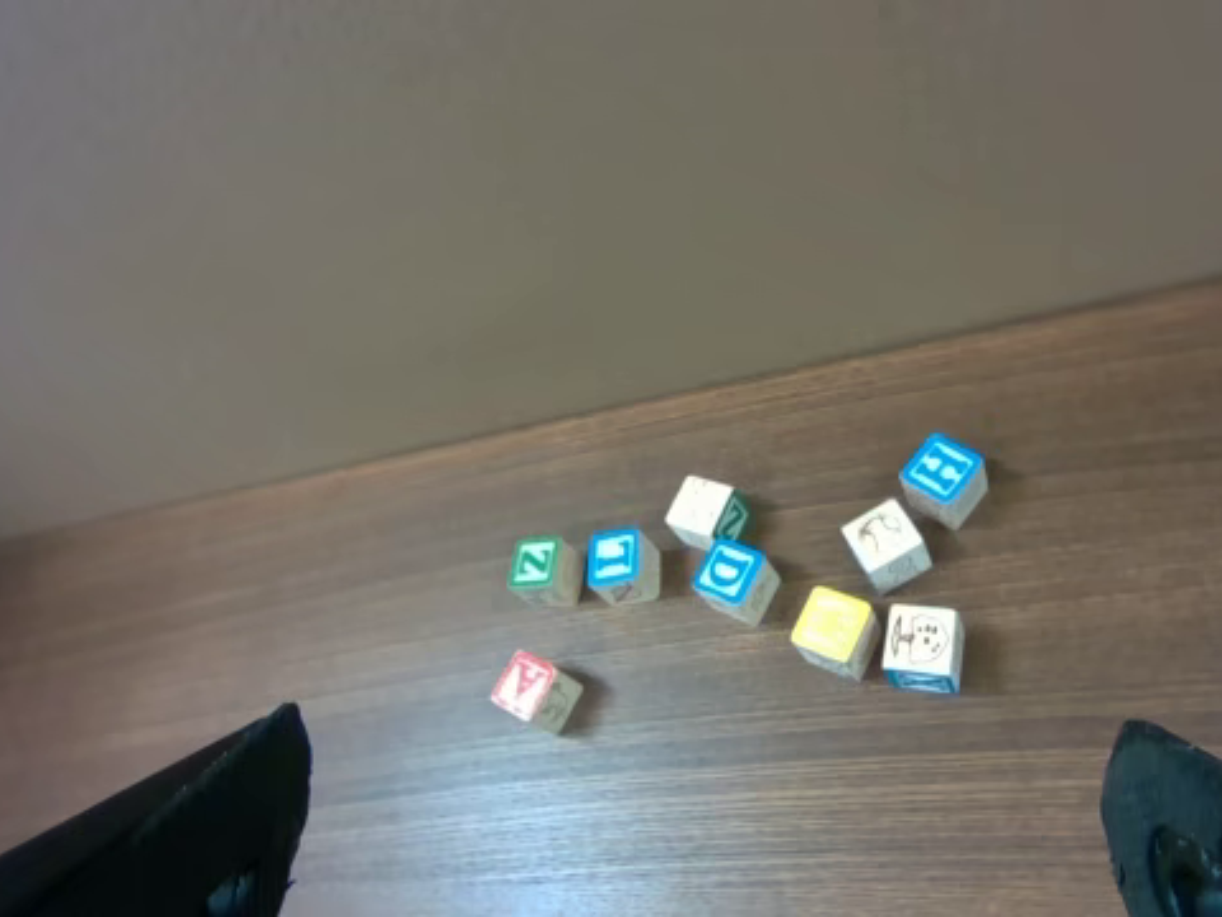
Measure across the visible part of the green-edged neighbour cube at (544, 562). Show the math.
Physical span: about 3.9 cm
Edge pixels: (544, 536), (544, 604)
Span in the image = 604 - 536 = 68 px
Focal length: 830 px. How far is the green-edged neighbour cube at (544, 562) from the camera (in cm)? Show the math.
Distance = focal length * physical span / span in the image = 830 * 3.9 / 68 = 47.6 cm
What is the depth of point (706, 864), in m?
0.376
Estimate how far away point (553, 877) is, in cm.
39.9
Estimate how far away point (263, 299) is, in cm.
46.8
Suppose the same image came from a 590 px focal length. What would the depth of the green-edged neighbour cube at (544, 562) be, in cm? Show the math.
Distance = focal length * physical span / span in the image = 590 * 3.9 / 68 = 33.8 cm
